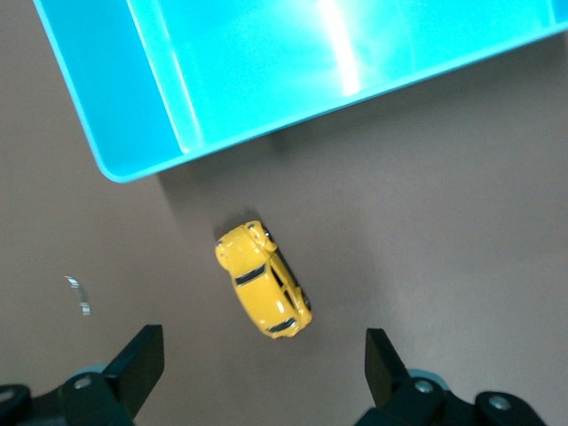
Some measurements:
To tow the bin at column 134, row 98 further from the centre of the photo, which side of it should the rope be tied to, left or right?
Left.
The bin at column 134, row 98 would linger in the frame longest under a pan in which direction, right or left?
Left.
